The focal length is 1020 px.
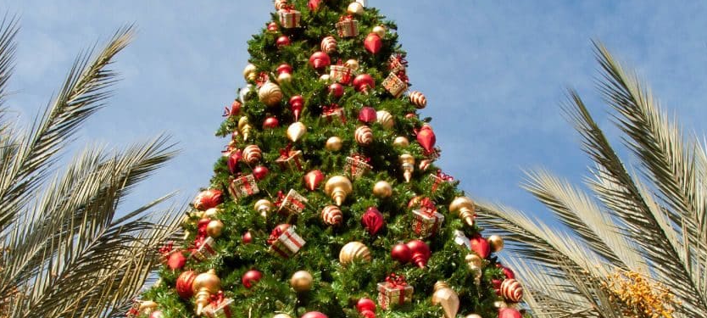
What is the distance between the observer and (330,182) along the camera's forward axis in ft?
19.2

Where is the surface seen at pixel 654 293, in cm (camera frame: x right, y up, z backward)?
(215, -96, -728)

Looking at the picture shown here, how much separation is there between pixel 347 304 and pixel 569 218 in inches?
170

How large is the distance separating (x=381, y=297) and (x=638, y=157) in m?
3.83

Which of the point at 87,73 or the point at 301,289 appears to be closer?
the point at 301,289

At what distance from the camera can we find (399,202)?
593 centimetres

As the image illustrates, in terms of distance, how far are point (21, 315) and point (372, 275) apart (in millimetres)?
2807

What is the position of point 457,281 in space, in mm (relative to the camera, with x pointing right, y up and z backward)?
(543, -643, -5334)

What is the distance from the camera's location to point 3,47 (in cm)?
723

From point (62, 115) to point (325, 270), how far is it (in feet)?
9.83

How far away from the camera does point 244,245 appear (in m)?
5.50

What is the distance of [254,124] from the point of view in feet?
22.6

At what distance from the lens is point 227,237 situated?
5624 millimetres

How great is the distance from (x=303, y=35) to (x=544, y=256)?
2722 millimetres

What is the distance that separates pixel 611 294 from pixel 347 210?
2.58 metres

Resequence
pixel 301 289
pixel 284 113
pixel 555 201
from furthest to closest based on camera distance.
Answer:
pixel 555 201 > pixel 284 113 > pixel 301 289

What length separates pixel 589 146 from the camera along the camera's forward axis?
8.25 m

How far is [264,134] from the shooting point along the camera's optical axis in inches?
260

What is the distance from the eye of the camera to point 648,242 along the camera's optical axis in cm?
791

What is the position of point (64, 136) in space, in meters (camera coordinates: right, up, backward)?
(-2.10, 0.16, -7.45)

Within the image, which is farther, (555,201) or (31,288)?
(555,201)

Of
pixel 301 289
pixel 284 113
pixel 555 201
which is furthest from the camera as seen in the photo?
pixel 555 201

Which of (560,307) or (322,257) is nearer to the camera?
(322,257)
